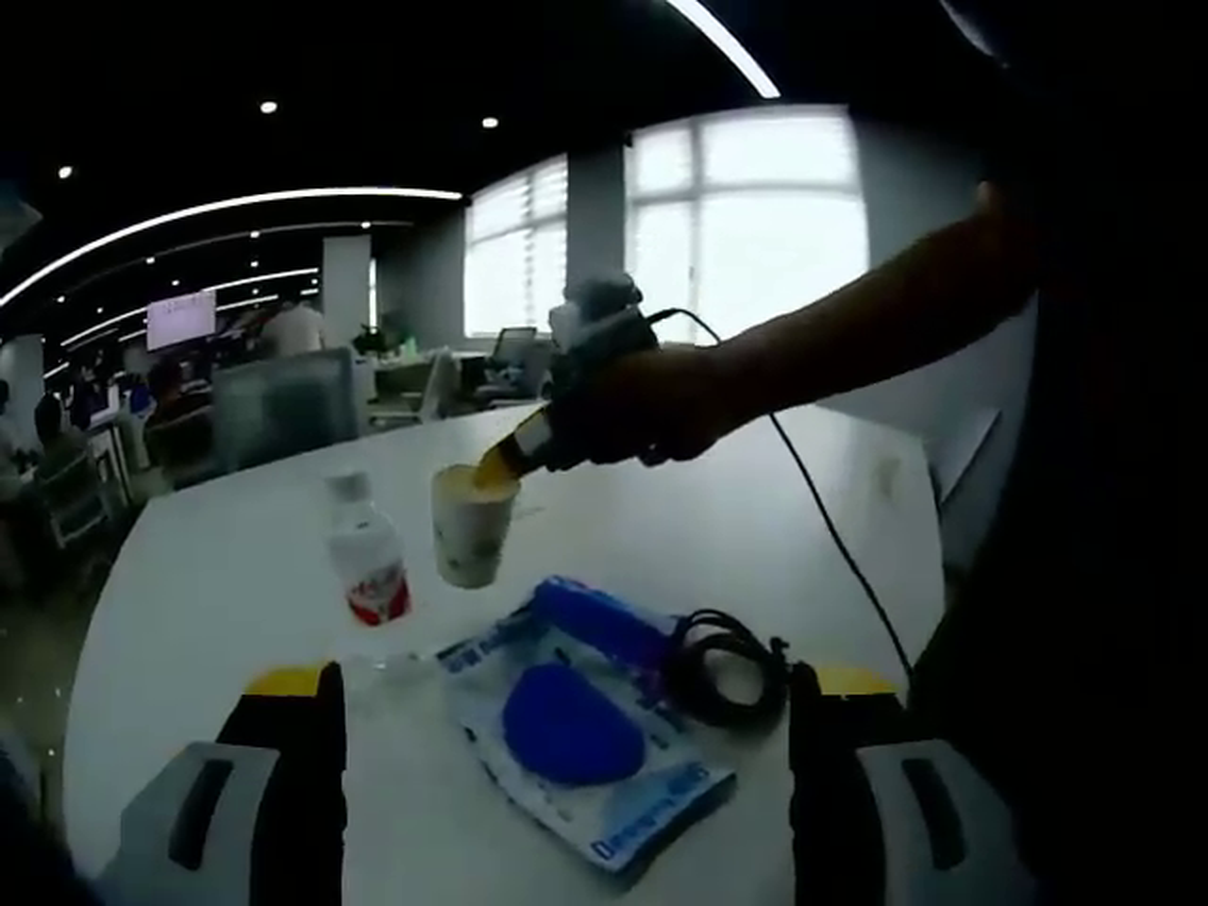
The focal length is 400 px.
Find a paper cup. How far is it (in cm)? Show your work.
Pixel: (472, 518)
Edge pixels: (432, 518), (504, 536)
Size in the image = sqrt((504 - 432)**2 + (536 - 518)**2) = 74 px
Physical size ~ 5.6 cm
Distance = focal length * physical size / size in the image = 400 * 5.6 / 74 = 30.3 cm
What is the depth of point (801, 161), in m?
1.510
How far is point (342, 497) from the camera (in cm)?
23.8
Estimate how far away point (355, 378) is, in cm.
95.9
